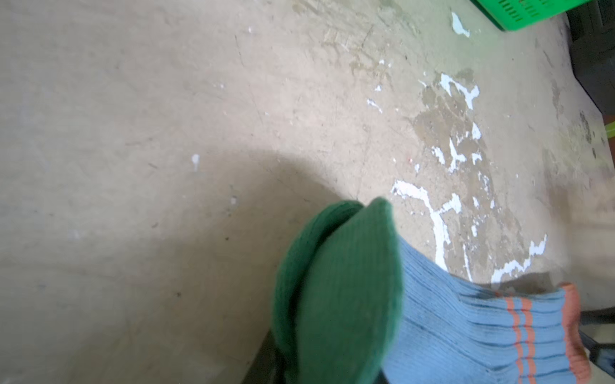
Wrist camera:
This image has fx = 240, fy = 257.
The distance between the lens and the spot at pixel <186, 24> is ten centimetres.
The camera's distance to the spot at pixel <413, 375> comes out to eleven centimetres.
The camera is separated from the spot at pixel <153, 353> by eight centimetres.
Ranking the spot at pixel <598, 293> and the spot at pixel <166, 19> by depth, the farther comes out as the spot at pixel <598, 293>.
